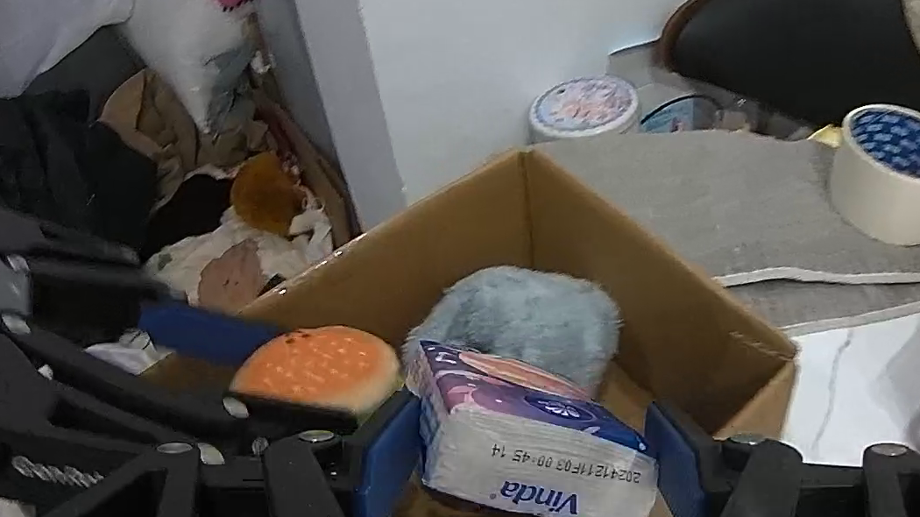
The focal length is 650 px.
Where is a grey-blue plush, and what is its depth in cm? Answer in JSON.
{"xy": [517, 313], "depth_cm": 25.2}
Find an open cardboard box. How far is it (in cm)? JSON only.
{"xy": [640, 241], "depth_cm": 25.3}
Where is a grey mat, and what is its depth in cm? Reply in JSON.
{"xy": [692, 208], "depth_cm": 38.7}
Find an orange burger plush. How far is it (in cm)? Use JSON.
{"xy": [315, 374], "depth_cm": 19.4}
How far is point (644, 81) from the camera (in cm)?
87.2
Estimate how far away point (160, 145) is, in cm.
147.1
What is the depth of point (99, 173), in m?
1.279
